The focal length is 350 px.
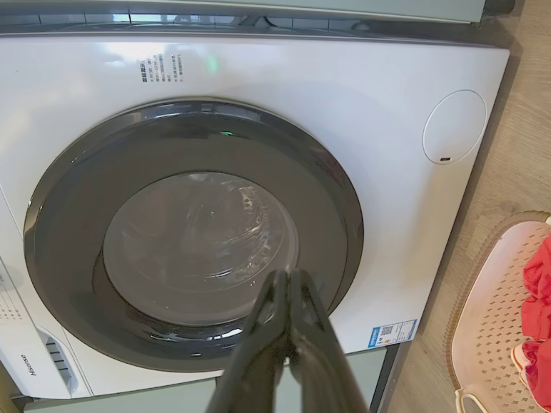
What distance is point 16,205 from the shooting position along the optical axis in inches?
18.09

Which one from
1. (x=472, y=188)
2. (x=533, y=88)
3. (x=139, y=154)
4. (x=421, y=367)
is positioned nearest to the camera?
(x=139, y=154)

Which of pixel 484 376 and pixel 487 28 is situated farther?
pixel 487 28

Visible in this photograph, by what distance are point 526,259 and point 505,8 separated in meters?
0.365

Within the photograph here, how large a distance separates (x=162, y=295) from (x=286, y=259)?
0.216 meters

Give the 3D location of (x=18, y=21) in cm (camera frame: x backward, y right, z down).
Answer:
(-39.8, -28.8, -20.8)

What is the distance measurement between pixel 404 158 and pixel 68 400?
749mm

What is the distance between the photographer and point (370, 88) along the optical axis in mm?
487

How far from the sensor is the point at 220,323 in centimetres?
63.2

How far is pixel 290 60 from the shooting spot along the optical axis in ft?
1.479

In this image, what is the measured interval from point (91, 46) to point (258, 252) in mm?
370

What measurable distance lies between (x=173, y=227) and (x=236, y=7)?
1.018 feet

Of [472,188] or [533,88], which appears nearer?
[533,88]

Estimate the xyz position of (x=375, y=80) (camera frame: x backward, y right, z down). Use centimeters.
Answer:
(-48.4, 13.5, -17.3)

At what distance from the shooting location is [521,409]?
1.443ft

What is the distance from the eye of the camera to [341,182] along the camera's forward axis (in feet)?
1.640

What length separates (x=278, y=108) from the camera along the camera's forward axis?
0.470 meters

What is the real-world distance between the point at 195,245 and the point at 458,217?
19.35 inches

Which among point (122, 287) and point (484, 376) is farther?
point (122, 287)

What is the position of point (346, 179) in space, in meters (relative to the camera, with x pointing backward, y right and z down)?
(-0.503, 0.101, -0.039)

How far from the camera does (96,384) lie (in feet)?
2.073

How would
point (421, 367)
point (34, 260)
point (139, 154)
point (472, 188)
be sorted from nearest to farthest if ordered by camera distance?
point (139, 154) < point (34, 260) < point (472, 188) < point (421, 367)

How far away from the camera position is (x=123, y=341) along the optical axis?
565 mm
